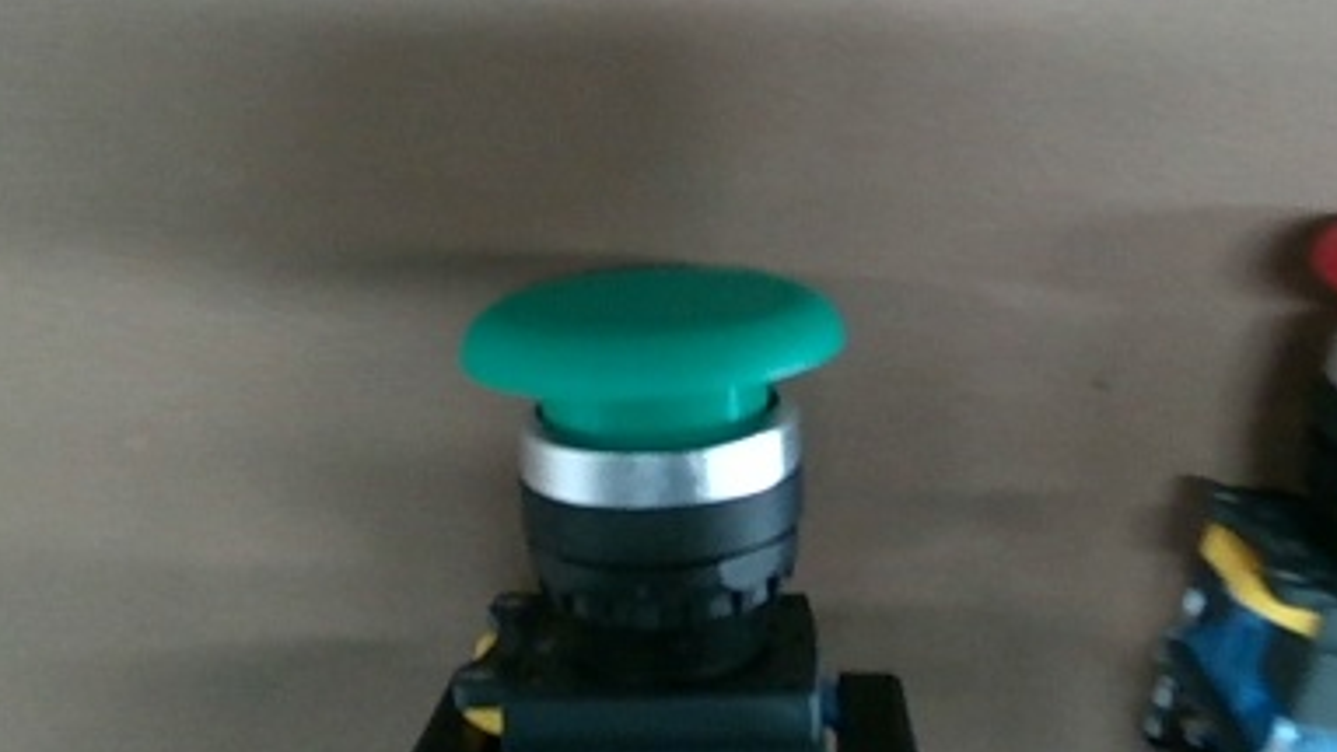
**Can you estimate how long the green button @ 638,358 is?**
The longest measurement of the green button @ 638,358 is around 3.7 cm.

